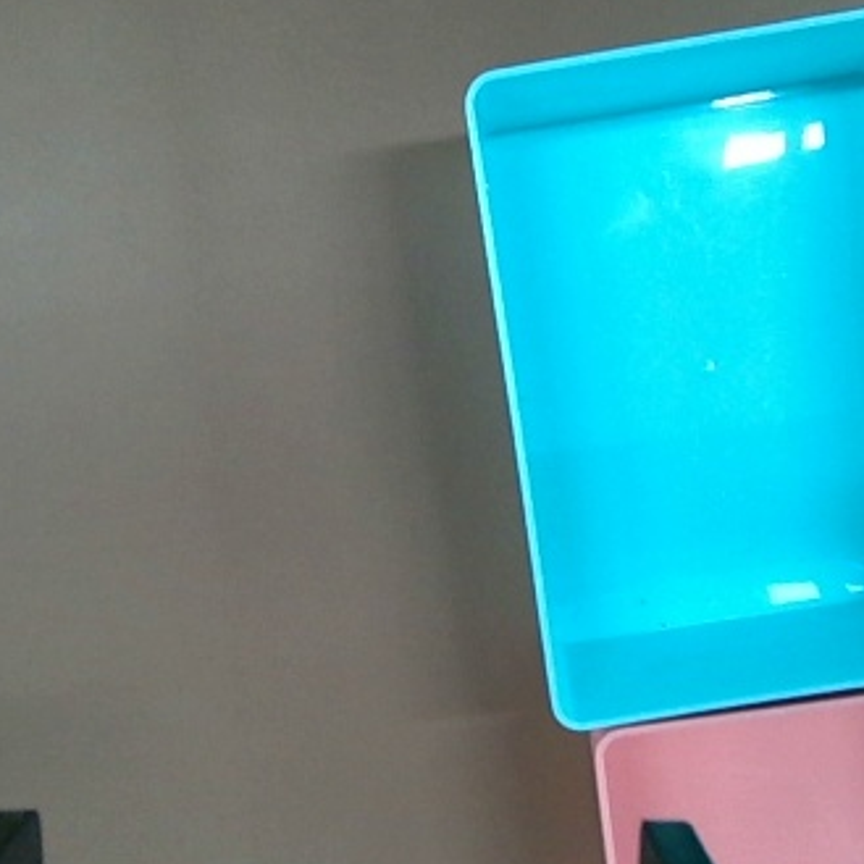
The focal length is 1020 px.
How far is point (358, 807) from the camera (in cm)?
61.6
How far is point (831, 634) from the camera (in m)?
0.559
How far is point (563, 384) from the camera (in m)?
0.579
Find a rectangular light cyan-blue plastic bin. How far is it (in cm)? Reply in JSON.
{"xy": [744, 229], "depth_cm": 56.5}
